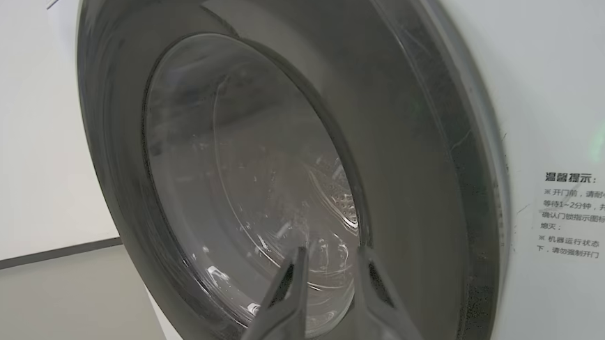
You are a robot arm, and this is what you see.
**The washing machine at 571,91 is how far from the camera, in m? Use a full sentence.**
The washing machine at 571,91 is at a depth of 0.164 m.

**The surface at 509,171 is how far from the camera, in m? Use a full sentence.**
The surface at 509,171 is at a depth of 0.188 m.

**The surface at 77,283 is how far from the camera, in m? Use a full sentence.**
The surface at 77,283 is at a depth of 1.400 m.

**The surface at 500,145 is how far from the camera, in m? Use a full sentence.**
The surface at 500,145 is at a depth of 0.190 m.

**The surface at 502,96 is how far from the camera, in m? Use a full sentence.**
The surface at 502,96 is at a depth of 0.185 m.

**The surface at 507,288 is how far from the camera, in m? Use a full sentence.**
The surface at 507,288 is at a depth of 0.199 m.

